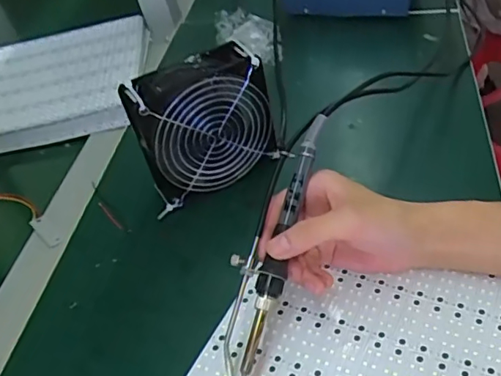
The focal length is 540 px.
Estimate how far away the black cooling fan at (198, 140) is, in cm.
48.9
